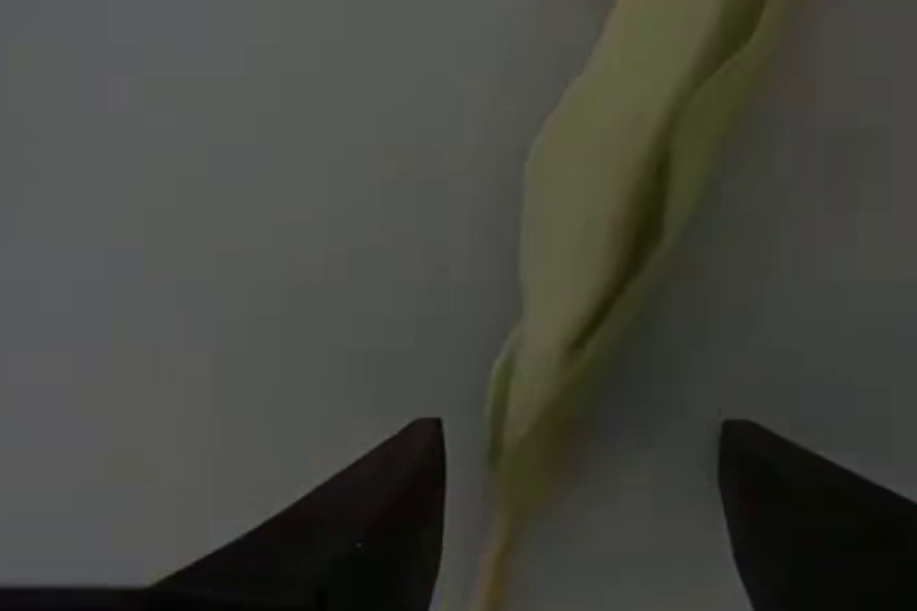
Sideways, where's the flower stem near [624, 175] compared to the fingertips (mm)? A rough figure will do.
4 to the right
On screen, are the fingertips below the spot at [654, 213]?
yes
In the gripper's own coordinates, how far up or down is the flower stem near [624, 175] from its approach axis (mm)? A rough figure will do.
41 up
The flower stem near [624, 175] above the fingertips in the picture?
yes
